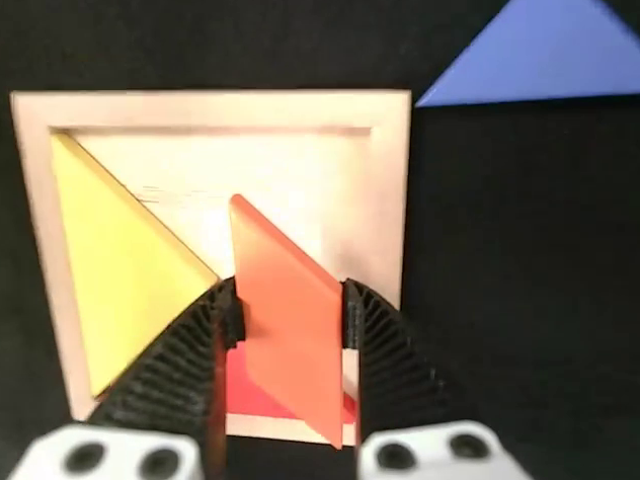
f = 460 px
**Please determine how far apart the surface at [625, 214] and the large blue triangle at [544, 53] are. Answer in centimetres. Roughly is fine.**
6 centimeters

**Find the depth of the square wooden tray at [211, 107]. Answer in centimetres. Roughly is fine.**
14 centimeters

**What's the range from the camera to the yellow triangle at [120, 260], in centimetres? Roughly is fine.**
16 centimeters

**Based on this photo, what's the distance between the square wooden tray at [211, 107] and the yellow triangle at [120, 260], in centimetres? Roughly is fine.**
6 centimeters

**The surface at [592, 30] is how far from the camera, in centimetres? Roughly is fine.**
12 centimeters

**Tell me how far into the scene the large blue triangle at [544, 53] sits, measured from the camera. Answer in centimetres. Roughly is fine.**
12 centimeters

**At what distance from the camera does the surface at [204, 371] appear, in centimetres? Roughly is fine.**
9 centimeters

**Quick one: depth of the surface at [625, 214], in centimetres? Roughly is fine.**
14 centimeters

